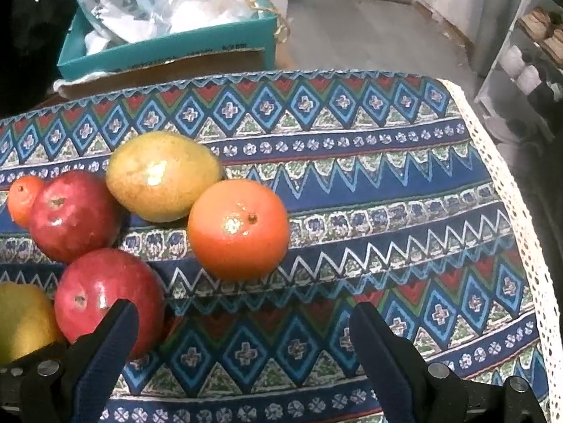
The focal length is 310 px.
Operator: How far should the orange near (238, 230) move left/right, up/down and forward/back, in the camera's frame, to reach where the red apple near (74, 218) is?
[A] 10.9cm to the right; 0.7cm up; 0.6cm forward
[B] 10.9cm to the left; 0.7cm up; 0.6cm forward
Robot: [B]
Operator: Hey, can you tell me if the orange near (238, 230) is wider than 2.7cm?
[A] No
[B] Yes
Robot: [B]
